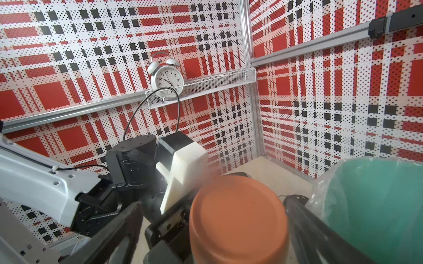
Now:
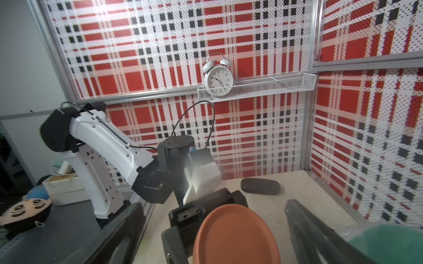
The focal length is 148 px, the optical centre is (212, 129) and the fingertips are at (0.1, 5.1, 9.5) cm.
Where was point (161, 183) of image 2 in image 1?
[119, 204]
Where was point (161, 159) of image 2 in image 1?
[114, 172]
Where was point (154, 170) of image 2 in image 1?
[104, 193]
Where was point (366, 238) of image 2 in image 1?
[338, 178]
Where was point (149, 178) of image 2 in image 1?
[98, 204]
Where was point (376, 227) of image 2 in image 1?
[340, 166]
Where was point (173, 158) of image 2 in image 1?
[132, 163]
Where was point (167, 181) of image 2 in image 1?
[127, 199]
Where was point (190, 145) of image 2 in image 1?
[153, 141]
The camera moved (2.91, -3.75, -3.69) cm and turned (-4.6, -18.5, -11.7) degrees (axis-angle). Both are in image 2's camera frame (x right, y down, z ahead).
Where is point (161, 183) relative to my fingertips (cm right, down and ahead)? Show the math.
In image 1: (119, 204)
Lens distortion: small
Corrected for the turn = (119, 204) rotated by (4.6, 18.5, 11.7) degrees = (168, 168)
Parallax in y = 168 - 183 = -15 px
Pixels from centre = 168 - 129 = 39 px
Depth = (focal length * move down - pixels from centre * move ahead) / parallax = (148 * (-3.75) - 39 * (-3.69)) / (-15) = (-555 - (-143.91)) / (-15) = -411.09 / (-15) = 27.4 cm
Right of the camera: about -9.6 cm
Down from the camera: about 9.2 cm
Offset = (right, down, depth) - fingertips = (-9.6, 9.2, 27.4) - (0.1, 5.1, 9.5) = (-9.7, 4.1, 17.9) cm
Between the fingers? no
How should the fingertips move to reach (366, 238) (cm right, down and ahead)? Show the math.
In image 1: (338, 178)
Lens distortion: small
Corrected for the turn = (338, 178) rotated by (4.6, 18.5, 11.7) degrees = (428, 223)
Parallax in x = 428 - 366 = 62 px
Pixels from centre = 428 - 212 = 216 px
Depth = (focal length * move right - pixels from centre * move ahead) / parallax = (148 * 2.91 - 216 * (-3.69)) / 62 = (430.68 - (-797.04)) / 62 = 1227.72 / 62 = 19.8 cm
Right of the camera: about 20.5 cm
Down from the camera: about 13.6 cm
Offset = (right, down, depth) - fingertips = (20.5, 13.6, 19.8) - (0.1, 5.1, 9.5) = (20.4, 8.5, 10.3) cm
Between the fingers? no
